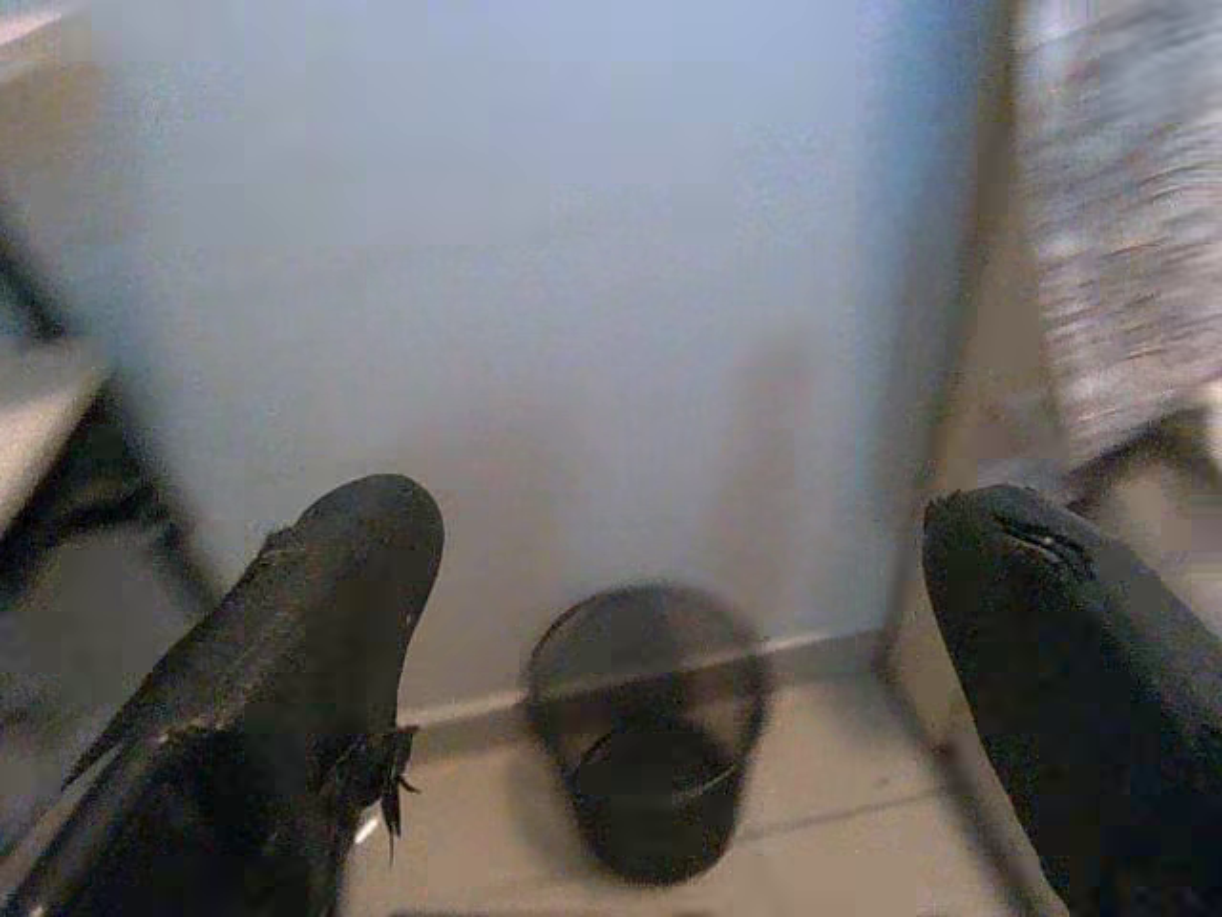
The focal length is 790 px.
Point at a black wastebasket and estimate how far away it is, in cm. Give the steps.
Position in the image: (650, 717)
Edges: (601, 593), (723, 850)
Apparent span = √((723 − 601)² + (850 − 593)²) = 284 px
Actual span ≈ 31.0 cm
Distance from the camera = focal length × actual span / apparent span = 790 × 31.0 / 284 = 86.2 cm
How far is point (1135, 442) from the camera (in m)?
0.584
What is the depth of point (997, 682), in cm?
8.3
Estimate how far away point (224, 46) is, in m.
0.489
